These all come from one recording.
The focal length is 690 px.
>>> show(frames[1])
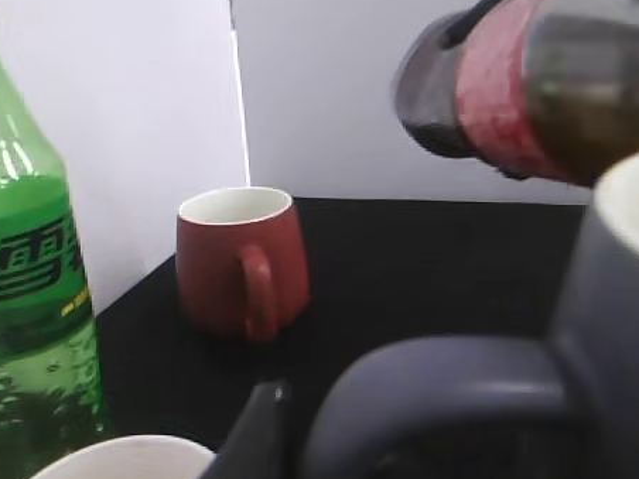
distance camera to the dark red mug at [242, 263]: 42 cm
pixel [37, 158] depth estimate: 28 cm
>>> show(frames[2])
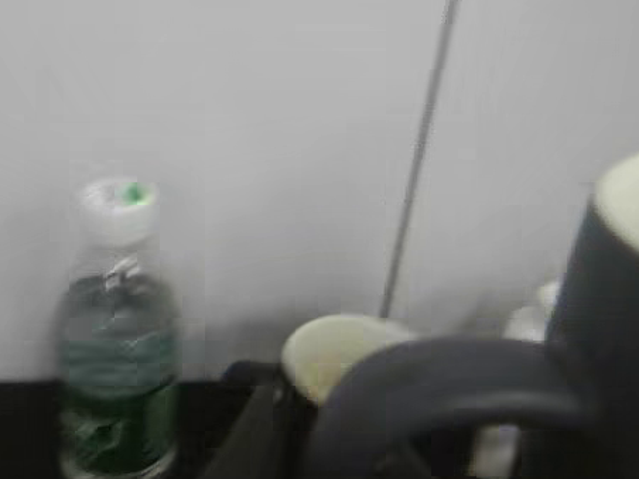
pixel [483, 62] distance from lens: 39 cm
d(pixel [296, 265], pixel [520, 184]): 15 cm
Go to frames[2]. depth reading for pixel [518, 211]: 44 cm
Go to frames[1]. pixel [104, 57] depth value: 49 cm
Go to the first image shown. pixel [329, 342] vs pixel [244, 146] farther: pixel [244, 146]
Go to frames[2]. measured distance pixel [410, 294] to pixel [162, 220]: 17 cm
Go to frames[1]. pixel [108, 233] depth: 51 cm
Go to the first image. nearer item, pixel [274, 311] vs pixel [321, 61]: pixel [274, 311]
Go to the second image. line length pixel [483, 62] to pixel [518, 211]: 10 cm
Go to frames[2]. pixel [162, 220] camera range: 40 cm
